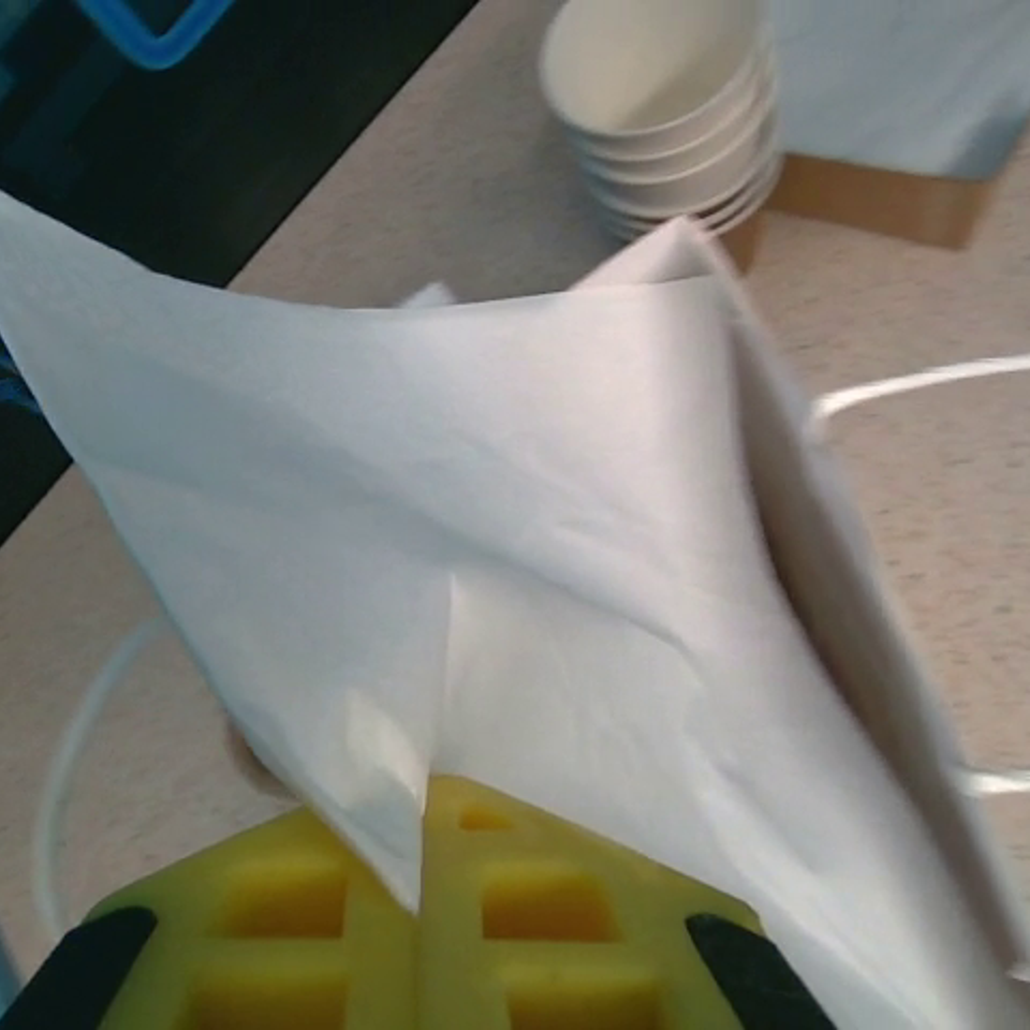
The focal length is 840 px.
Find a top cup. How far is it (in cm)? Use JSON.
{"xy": [638, 74], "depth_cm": 37.9}
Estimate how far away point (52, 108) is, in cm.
48.1
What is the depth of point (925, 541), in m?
0.401
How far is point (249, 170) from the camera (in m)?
0.587
